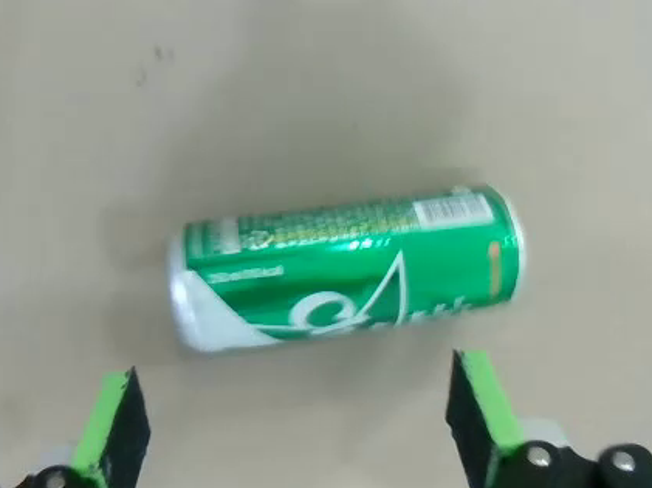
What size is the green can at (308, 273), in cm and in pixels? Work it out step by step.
Actual size ≈ 13.4 cm
Opposite edges: (169, 291), (522, 246)
Apparent size = √((522 − 169)² + (291 − 246)²) = 356 px
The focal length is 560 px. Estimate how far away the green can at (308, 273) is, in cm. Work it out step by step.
Depth = focal length × actual size / apparent size = 560 × 13.4 / 356 = 21.1 cm
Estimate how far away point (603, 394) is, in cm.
27.8
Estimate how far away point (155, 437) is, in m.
0.269
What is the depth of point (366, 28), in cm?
22.5
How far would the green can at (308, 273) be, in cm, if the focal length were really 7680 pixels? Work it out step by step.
Depth = focal length × actual size / apparent size = 7680 × 13.4 / 356 = 289.1 cm
